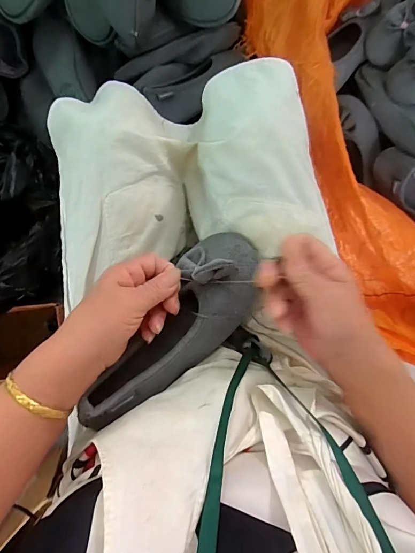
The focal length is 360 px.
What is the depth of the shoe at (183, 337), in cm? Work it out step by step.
Opposite edges: (234, 232), (95, 431)
Physical span across the line of sight ≈ 23.1 cm
Span in pixels = sqrt((234 - 95)^2 + (431 - 232)^2) = 243 px
Depth = focal length * physical span / span in pixels = 360 * 23.1 / 243 = 34.2 cm
